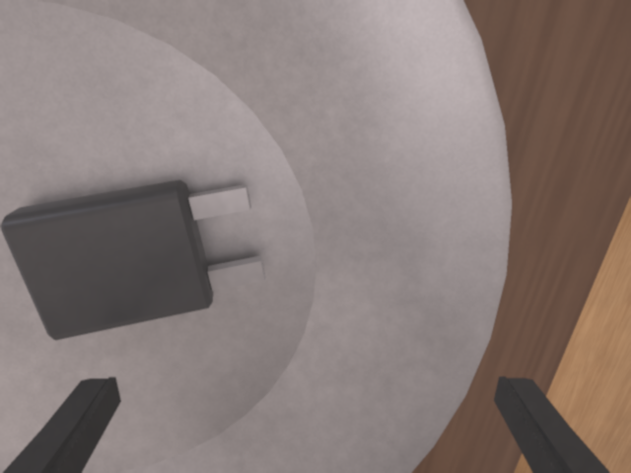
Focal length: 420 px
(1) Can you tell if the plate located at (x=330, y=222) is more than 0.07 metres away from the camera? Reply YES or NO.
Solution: YES
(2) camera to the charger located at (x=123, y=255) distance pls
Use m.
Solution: It's about 0.108 metres away.
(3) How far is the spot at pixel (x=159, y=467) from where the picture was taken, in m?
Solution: About 0.149 metres.
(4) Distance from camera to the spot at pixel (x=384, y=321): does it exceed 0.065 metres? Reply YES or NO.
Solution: YES
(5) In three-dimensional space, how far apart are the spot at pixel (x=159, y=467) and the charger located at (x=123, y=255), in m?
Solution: 0.088 metres
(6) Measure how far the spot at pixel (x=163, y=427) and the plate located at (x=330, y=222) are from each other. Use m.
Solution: Estimated: 0.092 metres.
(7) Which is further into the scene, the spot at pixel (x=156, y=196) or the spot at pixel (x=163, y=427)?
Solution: The spot at pixel (x=163, y=427) lies farther out.
